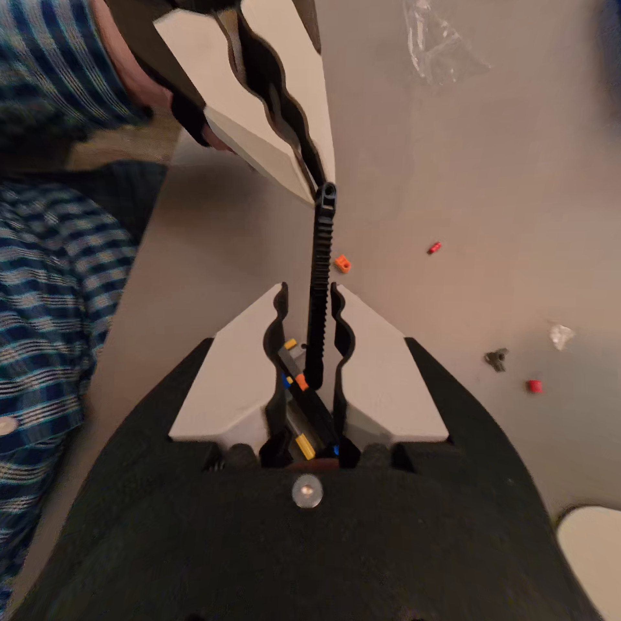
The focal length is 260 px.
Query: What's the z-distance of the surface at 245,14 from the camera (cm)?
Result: 11.9 cm
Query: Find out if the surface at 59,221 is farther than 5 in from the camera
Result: yes
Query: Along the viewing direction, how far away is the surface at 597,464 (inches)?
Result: 7.1 in
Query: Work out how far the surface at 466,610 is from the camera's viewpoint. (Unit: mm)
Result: 37 mm
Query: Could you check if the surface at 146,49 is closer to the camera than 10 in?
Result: yes
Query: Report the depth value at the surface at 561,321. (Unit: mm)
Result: 206 mm
